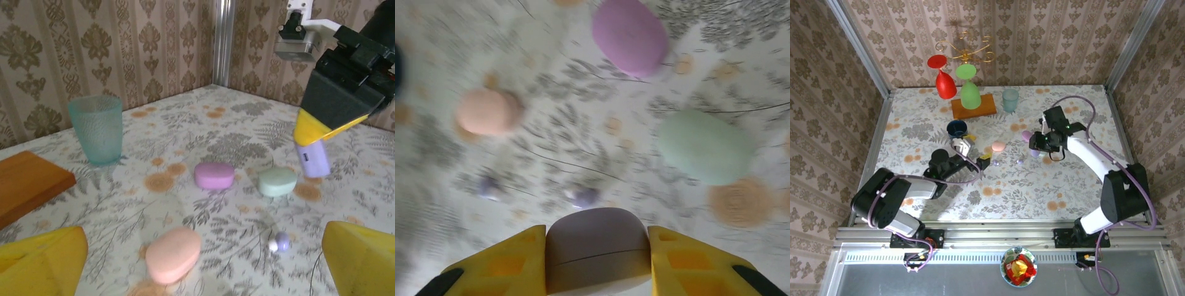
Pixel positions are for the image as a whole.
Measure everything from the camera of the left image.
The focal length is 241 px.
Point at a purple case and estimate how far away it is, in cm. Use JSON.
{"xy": [215, 175], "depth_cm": 33.8}
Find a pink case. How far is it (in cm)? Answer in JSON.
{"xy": [174, 253], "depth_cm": 22.9}
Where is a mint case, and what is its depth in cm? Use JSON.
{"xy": [277, 181], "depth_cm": 33.3}
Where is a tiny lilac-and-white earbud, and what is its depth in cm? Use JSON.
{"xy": [279, 242], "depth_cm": 26.1}
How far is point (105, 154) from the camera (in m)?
0.380
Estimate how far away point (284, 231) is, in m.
0.289
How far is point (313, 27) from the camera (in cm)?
23.2
